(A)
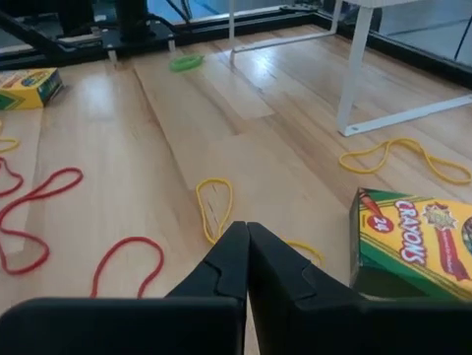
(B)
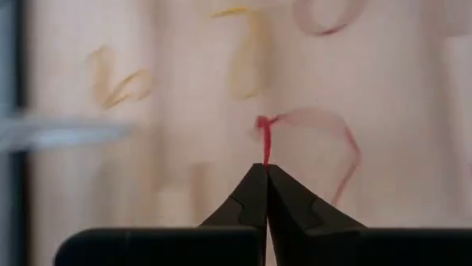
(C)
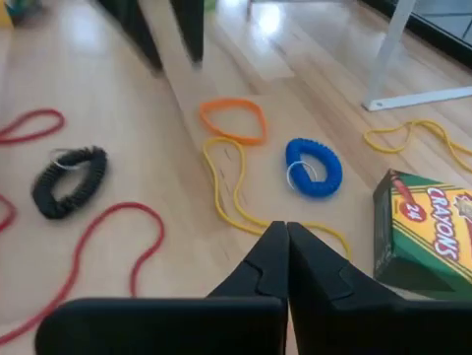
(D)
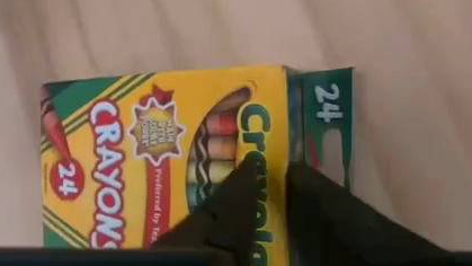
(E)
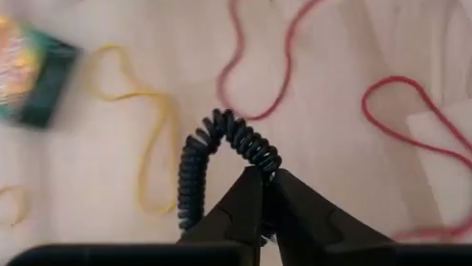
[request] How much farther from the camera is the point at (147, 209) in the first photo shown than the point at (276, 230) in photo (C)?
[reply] 17.1 centimetres.
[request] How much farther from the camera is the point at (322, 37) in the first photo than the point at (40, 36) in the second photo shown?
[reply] 19.8 centimetres.
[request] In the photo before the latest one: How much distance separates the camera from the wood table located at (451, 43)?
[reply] 10.2 centimetres.
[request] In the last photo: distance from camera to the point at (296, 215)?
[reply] 7.2 centimetres.
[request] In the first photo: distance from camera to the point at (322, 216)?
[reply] 25.7 centimetres.
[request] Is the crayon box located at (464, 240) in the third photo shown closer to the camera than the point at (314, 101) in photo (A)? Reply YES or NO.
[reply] YES.
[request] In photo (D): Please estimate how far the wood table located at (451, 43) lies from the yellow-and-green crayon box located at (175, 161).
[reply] 9.0 centimetres.
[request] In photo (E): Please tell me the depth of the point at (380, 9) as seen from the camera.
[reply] 17.8 centimetres.
